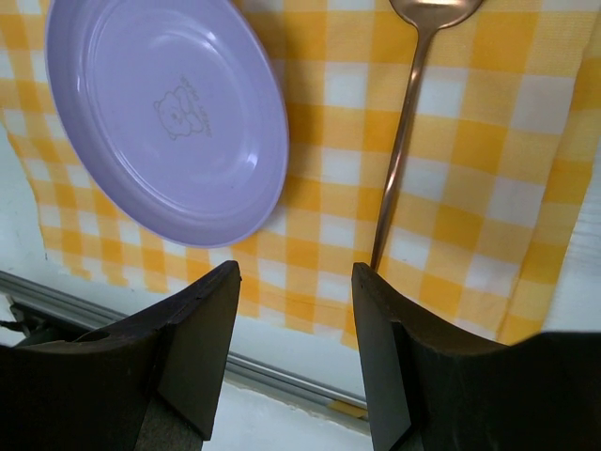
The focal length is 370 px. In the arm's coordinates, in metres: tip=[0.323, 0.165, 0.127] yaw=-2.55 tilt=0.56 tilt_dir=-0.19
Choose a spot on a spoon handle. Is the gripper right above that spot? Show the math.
Spoon handle: pixel (424, 38)
Where the gripper would land: (369, 180)
Error right in the image ≈ 0.024 m
Error up in the image ≈ 0.083 m
Image right, in the arm's axes = (cos(yaw), sin(yaw)) = (cos(-2.55), sin(-2.55)) = (-0.830, -0.558)
Image up, in the arm's axes = (-sin(yaw), cos(yaw)) = (0.558, -0.830)
Move = error right × image right + error up × image up = 0.024 × (-0.830, -0.558) + 0.083 × (0.558, -0.830) = (0.026, -0.082) m
New position = tip + move = (0.323, 0.165) + (0.026, -0.082) = (0.349, 0.083) m
Distance to move = √(0.026² + (-0.082)²) = 0.086 m
Lined up (within 0.02 m)? 0.086 ≥ 0.02, so no
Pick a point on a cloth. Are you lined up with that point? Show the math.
Cloth: pixel (500, 164)
Where the gripper would land: (369, 180)
Error right in the image ≈ 0.072 m
Error up in the image ≈ 0.021 m
Image right, in the arm's axes = (cos(yaw), sin(yaw)) = (cos(-2.55), sin(-2.55)) = (-0.830, -0.558)
Image up, in the arm's axes = (-sin(yaw), cos(yaw)) = (0.558, -0.830)
Move = error right × image right + error up × image up = 0.072 × (-0.830, -0.558) + 0.021 × (0.558, -0.830) = (-0.048, -0.058) m
New position = tip + move = (0.323, 0.165) + (-0.048, -0.058) = (0.275, 0.107) m
Distance to move = √((-0.048)² + (-0.058)²) = 0.075 m
Lined up (within 0.02 m)? 0.075 ≥ 0.02, so no
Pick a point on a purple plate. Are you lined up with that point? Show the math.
Purple plate: pixel (165, 93)
Where the gripper would land: (369, 180)
Error right in the image ≈ -0.152 m
Error up in the image ≈ 0.046 m
Image right, in the arm's axes = (cos(yaw), sin(yaw)) = (cos(-2.55), sin(-2.55)) = (-0.830, -0.558)
Image up, in the arm's axes = (-sin(yaw), cos(yaw)) = (0.558, -0.830)
Move = error right × image right + error up × image up = -0.152 × (-0.830, -0.558) + 0.046 × (0.558, -0.830) = (0.152, 0.047) m
New position = tip + move = (0.323, 0.165) + (0.152, 0.047) = (0.475, 0.212) m
Distance to move = √(0.152² + 0.047²) = 0.159 m
Lined up (within 0.02 m)? 0.159 ≥ 0.02, so no
